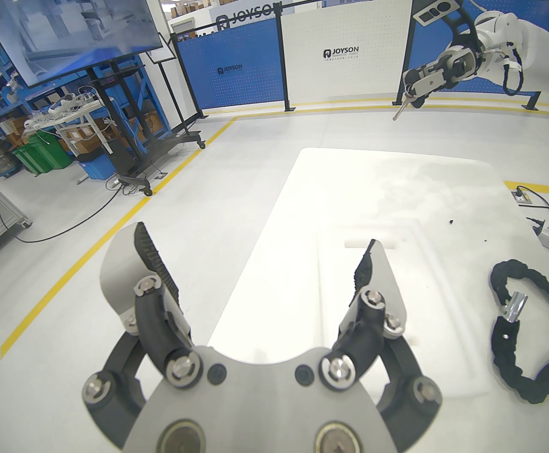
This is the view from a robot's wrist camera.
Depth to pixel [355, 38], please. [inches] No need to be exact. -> ~86 inches
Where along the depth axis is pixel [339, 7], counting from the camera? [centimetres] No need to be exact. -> ~204 centimetres
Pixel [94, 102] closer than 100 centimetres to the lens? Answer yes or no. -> no
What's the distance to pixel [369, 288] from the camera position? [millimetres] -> ~87 millimetres
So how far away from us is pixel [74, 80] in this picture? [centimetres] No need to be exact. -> ~203 centimetres
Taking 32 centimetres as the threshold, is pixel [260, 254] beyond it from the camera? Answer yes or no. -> yes
